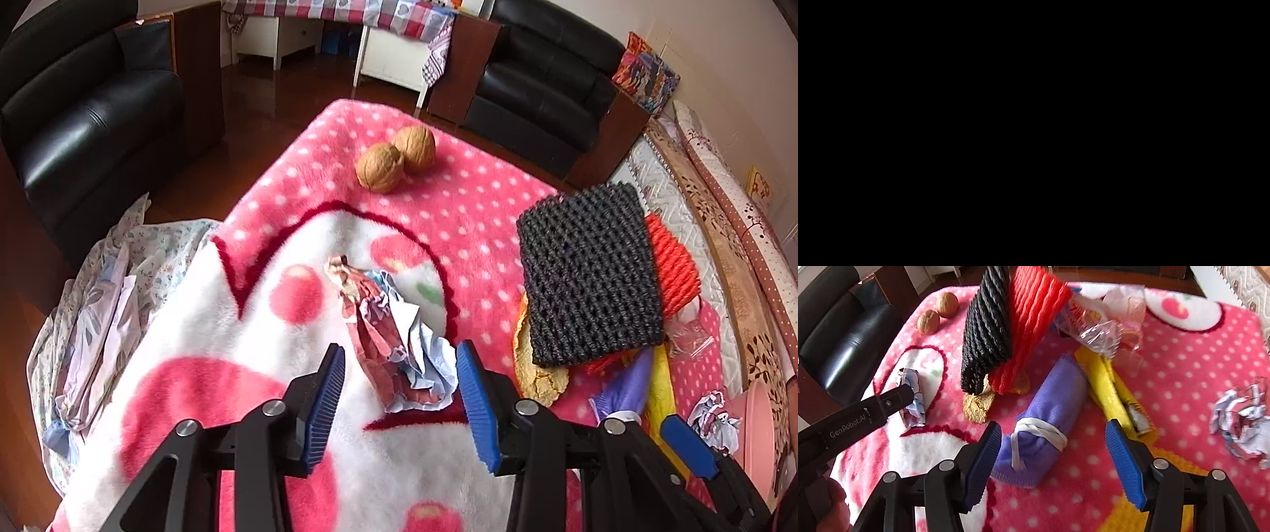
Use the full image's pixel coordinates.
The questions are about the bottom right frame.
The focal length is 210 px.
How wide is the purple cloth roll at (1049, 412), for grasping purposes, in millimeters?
Best guess: 36 mm.

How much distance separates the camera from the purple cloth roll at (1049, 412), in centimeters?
Approximately 13.6 cm.

